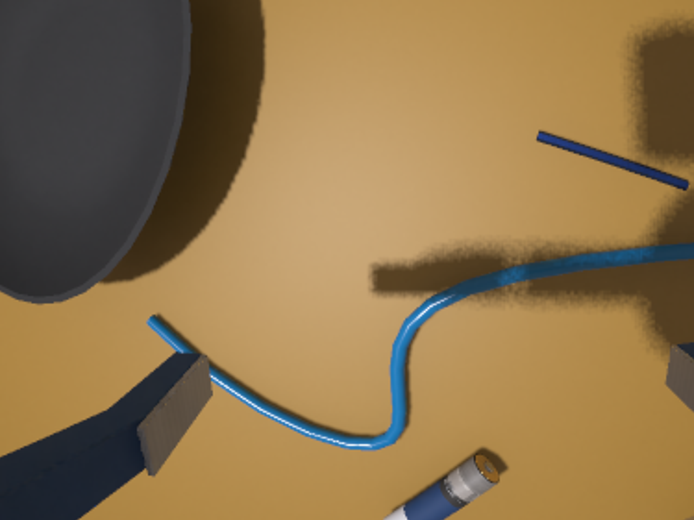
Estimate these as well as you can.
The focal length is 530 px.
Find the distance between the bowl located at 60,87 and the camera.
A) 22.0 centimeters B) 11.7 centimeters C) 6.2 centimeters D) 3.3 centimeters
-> A
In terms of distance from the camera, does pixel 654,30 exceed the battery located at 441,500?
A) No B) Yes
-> A
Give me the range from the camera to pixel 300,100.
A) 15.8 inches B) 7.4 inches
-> B
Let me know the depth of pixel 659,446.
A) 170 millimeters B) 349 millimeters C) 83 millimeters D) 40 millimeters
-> A
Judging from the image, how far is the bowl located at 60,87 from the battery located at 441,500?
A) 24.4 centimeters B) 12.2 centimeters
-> A
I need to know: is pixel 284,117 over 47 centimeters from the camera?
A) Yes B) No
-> B
